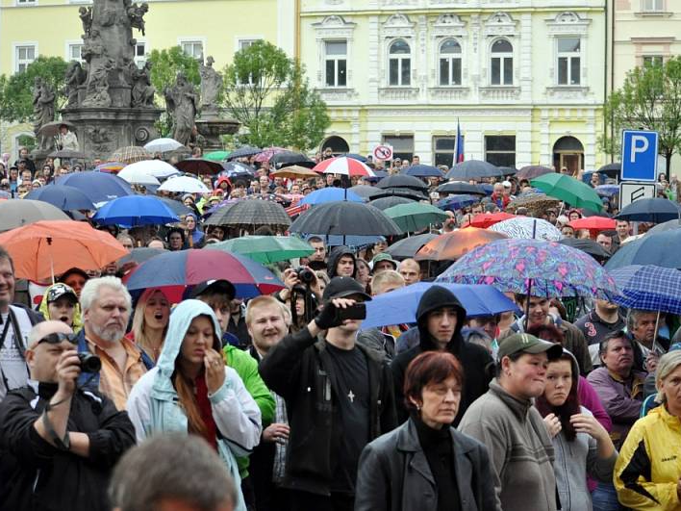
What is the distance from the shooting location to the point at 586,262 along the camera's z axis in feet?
38.0

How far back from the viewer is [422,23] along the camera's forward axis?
6786 cm

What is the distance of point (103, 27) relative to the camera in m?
37.9

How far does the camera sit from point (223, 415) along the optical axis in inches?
297

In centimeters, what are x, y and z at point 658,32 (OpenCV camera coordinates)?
(1274, -894, 6589)

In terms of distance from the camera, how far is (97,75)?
1489 inches

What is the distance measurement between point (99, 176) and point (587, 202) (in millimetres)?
8260

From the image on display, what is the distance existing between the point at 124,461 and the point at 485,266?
308 inches

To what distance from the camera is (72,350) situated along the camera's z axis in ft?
23.3

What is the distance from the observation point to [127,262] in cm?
1349

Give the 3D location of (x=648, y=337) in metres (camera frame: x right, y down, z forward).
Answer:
(2.12, 0.56, 11.33)

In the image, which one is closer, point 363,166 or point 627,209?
point 627,209

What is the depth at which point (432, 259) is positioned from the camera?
15.5 metres

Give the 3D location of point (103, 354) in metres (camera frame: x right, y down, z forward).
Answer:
(-1.19, 0.50, 8.25)

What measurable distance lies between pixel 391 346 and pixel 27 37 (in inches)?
2530

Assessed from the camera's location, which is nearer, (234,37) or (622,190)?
(622,190)

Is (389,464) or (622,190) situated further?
(622,190)

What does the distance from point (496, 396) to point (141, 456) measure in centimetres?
421

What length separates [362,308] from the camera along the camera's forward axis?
821 cm

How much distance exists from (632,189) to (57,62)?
53.5 meters

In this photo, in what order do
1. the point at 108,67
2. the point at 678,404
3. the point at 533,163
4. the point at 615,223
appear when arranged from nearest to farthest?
1. the point at 678,404
2. the point at 615,223
3. the point at 108,67
4. the point at 533,163

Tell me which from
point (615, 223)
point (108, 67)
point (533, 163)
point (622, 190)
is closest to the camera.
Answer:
point (622, 190)

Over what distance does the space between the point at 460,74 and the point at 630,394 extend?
191 ft
